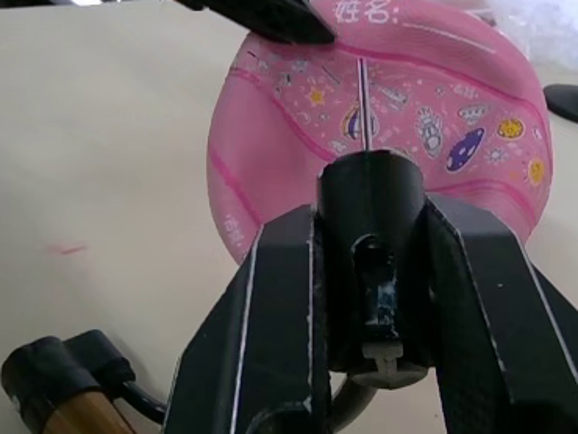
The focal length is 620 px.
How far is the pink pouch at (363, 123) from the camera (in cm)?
28.4
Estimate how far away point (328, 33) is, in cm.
30.5
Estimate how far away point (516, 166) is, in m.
0.251
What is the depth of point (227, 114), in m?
0.303
